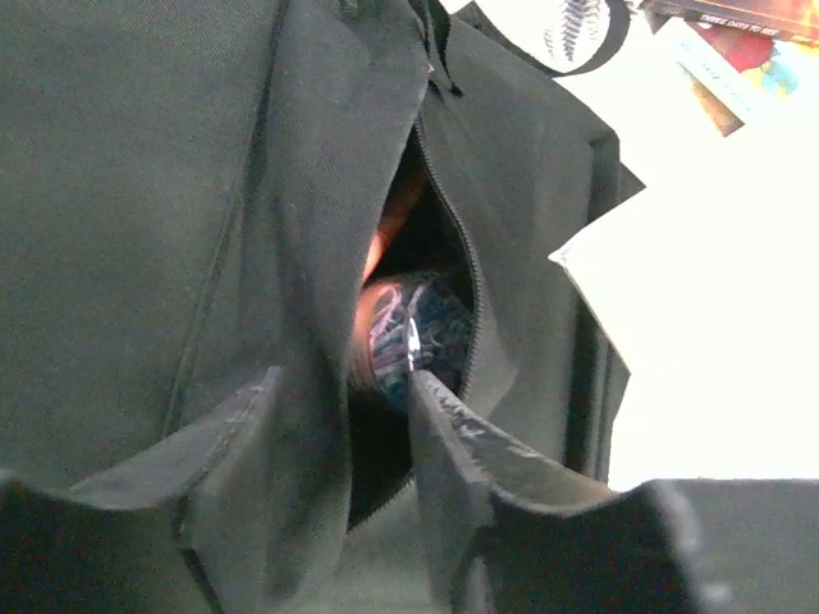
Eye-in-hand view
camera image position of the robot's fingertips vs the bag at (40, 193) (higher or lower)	Lower
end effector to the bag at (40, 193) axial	6 centimetres
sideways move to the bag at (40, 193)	Left by 10 centimetres
